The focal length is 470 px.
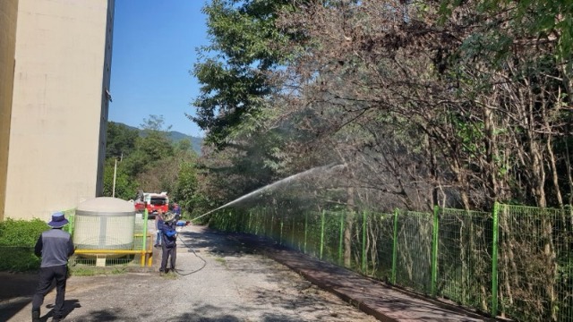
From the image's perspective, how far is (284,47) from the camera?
13.2m

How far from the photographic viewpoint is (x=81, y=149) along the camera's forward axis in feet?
55.6

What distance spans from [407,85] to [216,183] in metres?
19.3

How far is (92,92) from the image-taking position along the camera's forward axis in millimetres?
17188

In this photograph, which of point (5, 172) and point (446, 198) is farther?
point (5, 172)

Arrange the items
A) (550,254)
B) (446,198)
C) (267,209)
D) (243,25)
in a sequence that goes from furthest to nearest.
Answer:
(267,209) > (243,25) > (446,198) > (550,254)

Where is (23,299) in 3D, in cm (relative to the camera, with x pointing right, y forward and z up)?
(-484, 864, -255)

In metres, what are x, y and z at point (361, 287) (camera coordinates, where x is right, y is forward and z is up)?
(1.62, 10.16, -2.75)

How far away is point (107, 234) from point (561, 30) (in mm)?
11128

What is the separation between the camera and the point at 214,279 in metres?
11.1

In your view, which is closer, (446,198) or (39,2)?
(446,198)

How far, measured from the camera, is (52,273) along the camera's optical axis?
7.08 m

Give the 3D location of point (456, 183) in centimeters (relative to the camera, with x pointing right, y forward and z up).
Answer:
(322, 889, -43)

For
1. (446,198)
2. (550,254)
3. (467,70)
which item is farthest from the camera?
(446,198)

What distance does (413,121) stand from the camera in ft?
30.1

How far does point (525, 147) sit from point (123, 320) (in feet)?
25.6

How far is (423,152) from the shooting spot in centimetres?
1095

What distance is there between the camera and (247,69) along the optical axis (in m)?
15.7

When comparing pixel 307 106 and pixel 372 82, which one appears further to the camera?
pixel 307 106

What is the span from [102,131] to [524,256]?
17.9 m

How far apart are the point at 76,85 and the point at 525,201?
49.5 ft

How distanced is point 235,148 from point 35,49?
7.84 meters

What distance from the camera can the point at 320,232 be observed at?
1515 centimetres
